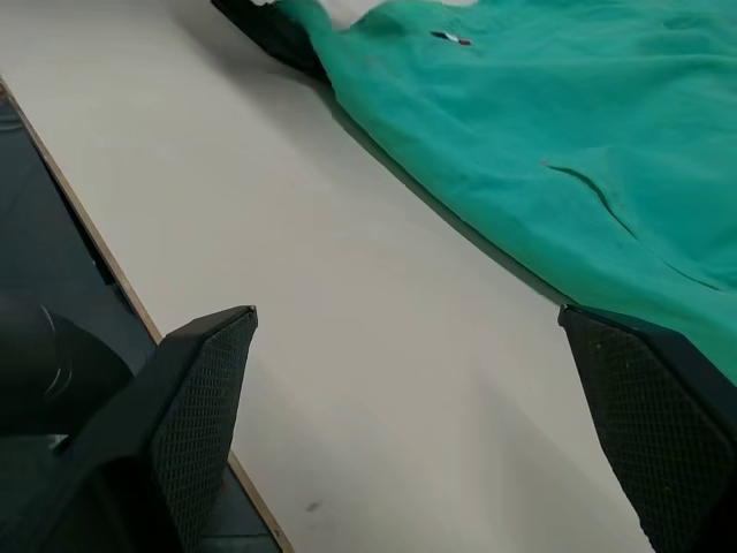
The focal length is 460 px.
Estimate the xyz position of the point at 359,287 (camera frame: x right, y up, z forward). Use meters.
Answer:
(-0.001, -0.004, 0.172)

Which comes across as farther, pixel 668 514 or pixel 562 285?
pixel 562 285

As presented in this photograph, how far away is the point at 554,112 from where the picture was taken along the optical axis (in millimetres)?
233

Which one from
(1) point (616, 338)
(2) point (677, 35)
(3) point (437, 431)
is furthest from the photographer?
(2) point (677, 35)

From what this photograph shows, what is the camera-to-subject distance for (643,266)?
17.4cm

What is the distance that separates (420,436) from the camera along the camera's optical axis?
0.14 meters

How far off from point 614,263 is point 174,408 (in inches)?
6.52

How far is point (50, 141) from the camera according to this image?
0.20 metres

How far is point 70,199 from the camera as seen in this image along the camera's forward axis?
0.591 ft

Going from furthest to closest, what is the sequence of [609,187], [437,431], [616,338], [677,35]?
1. [677,35]
2. [609,187]
3. [437,431]
4. [616,338]

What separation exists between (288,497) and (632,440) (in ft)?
0.29

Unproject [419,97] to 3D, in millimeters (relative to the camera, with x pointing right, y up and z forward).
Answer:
(28, 89, 225)

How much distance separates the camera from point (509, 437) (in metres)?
0.14

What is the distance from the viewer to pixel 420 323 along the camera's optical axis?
16.6cm

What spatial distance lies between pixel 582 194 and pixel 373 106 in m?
0.10

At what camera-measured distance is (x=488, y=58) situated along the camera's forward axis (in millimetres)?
254

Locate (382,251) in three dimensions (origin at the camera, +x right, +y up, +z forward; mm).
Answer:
(8, 10, 186)

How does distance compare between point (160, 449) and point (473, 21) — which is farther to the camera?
point (473, 21)

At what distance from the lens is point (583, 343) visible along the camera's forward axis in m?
0.09

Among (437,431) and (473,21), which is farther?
(473,21)

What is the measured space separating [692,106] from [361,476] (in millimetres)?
255

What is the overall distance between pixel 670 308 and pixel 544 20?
0.768 feet

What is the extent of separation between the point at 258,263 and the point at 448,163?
3.66 inches
